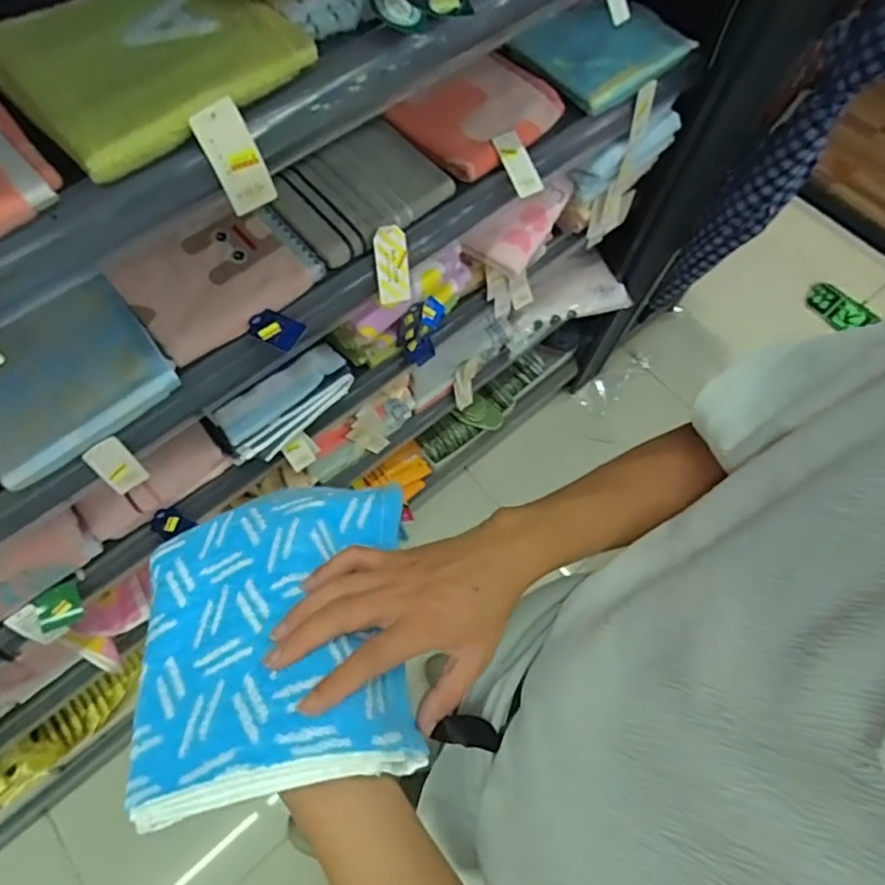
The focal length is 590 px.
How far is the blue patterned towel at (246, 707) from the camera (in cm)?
39.3
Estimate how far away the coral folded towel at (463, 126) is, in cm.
75.1
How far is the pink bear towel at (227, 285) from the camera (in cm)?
65.3
